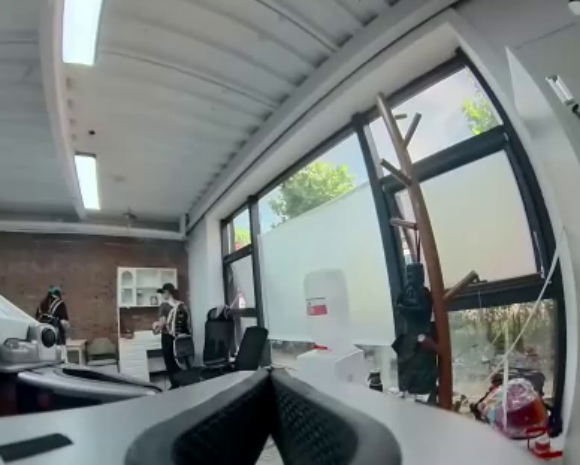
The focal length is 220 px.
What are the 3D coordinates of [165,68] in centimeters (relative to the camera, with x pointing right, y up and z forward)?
(-90.5, 125.9, 137.3)

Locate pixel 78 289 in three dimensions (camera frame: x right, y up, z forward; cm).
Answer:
(-329.4, -82.0, 261.9)

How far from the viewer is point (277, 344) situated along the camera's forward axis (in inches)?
93.37

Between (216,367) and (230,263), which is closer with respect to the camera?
(216,367)

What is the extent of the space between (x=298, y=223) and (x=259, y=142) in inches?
35.02

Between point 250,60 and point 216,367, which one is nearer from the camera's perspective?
point 250,60

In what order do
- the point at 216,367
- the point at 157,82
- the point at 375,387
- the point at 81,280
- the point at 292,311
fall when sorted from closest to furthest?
the point at 375,387
the point at 157,82
the point at 216,367
the point at 292,311
the point at 81,280

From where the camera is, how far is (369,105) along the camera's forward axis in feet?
5.541

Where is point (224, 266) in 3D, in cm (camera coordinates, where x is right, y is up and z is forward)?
(-98.9, -51.7, 331.4)

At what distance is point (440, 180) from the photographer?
1.339 metres

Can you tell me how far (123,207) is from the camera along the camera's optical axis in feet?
10.153

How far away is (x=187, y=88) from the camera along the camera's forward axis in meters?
1.607

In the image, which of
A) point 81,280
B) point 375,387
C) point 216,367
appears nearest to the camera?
point 375,387

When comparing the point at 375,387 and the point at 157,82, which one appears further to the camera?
the point at 157,82

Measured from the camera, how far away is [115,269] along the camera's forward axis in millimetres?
3059

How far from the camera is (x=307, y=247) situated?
6.999ft

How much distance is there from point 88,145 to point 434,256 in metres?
2.950

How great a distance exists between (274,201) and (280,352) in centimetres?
174.6

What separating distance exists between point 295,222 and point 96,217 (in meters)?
3.375

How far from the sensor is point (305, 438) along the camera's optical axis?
0.067 metres

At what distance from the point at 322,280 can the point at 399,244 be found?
0.605 metres

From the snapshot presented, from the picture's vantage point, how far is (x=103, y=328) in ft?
8.768

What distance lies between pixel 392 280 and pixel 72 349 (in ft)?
12.696
